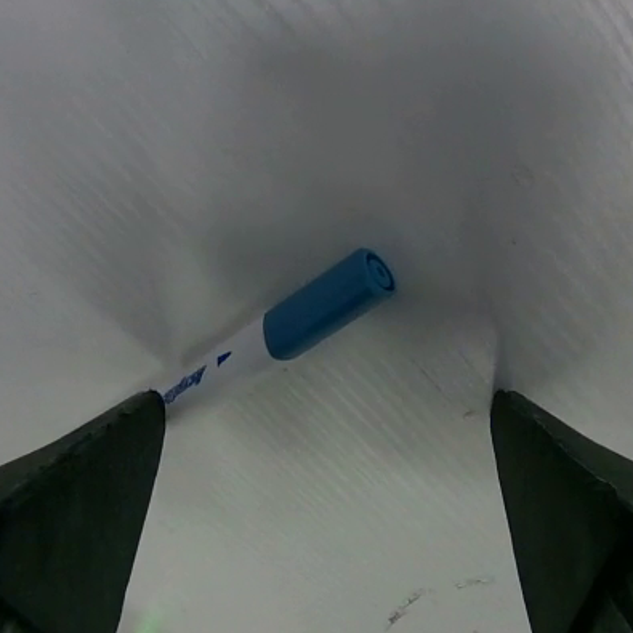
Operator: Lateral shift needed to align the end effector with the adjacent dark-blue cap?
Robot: It's 0.5 cm right.
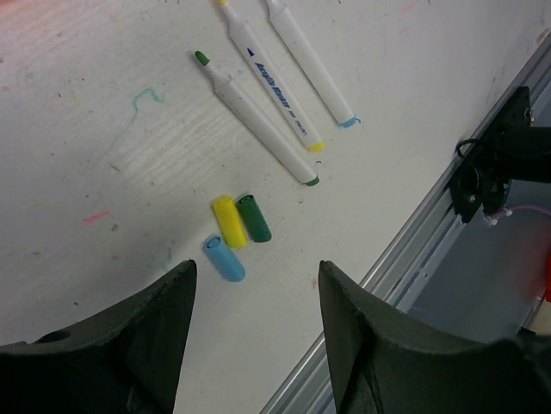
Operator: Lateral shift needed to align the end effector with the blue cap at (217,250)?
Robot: It's 2.9 cm left.
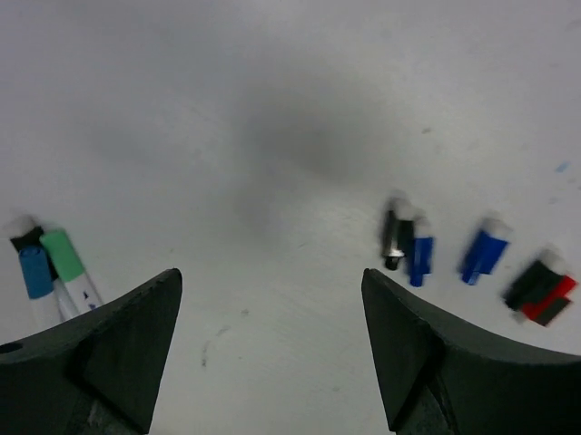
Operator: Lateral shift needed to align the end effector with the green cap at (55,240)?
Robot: It's 13.1 cm left.
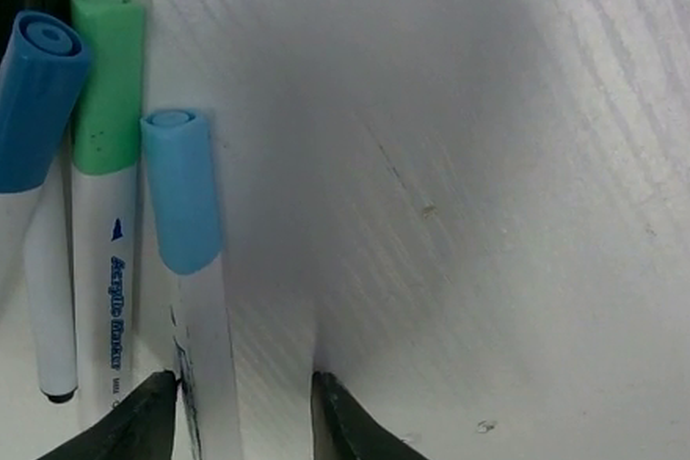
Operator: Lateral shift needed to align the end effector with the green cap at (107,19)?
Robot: It's 2.1 cm left.
